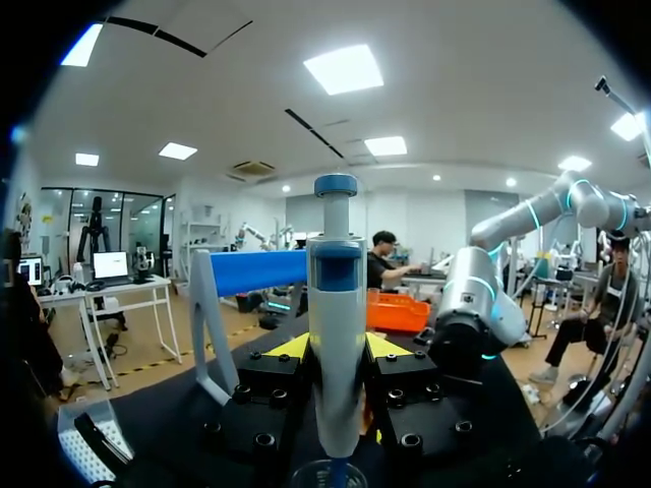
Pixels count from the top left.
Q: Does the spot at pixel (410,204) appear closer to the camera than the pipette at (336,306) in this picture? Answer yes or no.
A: no
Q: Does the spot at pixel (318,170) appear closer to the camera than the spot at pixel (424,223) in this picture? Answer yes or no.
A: yes
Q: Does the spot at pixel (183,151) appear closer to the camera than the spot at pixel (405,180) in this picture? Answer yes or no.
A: yes
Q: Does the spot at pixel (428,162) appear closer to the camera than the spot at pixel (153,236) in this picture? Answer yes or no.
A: yes
